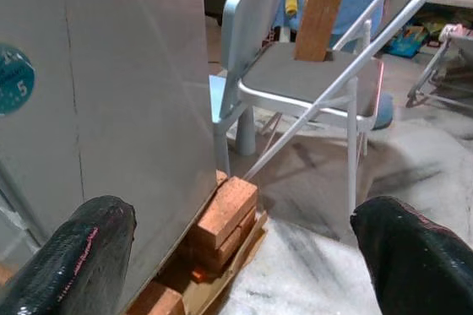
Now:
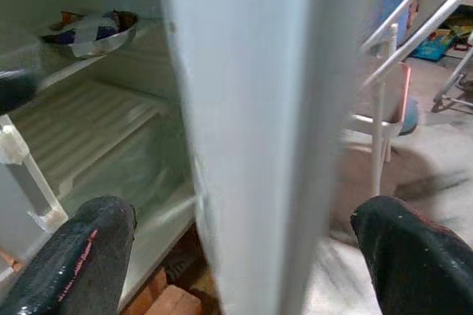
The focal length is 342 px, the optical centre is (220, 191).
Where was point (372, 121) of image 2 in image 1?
[347, 115]
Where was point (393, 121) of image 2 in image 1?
[367, 115]
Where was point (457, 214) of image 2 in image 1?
[430, 205]
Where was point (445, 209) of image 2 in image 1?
[419, 201]
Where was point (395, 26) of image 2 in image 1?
[369, 23]
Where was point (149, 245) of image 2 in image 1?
hidden
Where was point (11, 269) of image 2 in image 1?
out of view
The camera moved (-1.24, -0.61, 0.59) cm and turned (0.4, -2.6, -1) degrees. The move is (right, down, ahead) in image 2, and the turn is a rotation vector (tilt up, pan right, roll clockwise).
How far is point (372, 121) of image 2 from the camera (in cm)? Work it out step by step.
Match in image 1: (347, 115)
Lens distortion: small
Corrected for the turn = (347, 115) rotated by (-0.4, 2.6, 1) degrees = (366, 119)
Parallax in x = 366 − 372 = -6 px, too small to triangulate
Estimated depth ≈ 84.0 cm
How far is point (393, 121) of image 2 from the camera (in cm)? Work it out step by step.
Match in image 1: (367, 115)
Lens distortion: small
Corrected for the turn = (367, 115) rotated by (-0.4, 2.6, 1) degrees = (387, 119)
Parallax in x = 387 − 393 = -6 px, too small to triangulate
Estimated depth ≈ 85.9 cm
